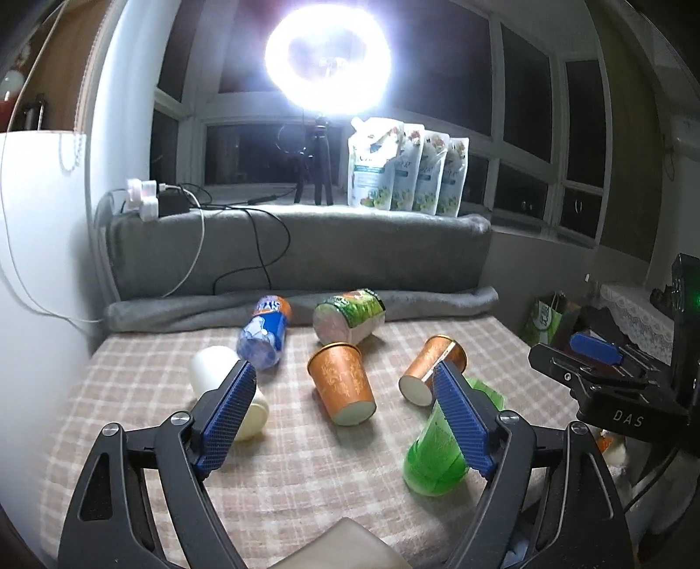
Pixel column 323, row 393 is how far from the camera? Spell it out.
eleven inches
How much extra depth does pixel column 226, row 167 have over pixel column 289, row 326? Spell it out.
twenty-two inches
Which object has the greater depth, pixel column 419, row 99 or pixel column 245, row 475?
pixel column 419, row 99
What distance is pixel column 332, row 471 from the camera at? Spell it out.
nine inches
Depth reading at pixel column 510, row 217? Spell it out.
fifty-seven inches
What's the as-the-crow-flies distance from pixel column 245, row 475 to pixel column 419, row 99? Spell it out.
fifty-nine inches
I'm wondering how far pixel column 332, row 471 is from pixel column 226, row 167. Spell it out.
forty-eight inches
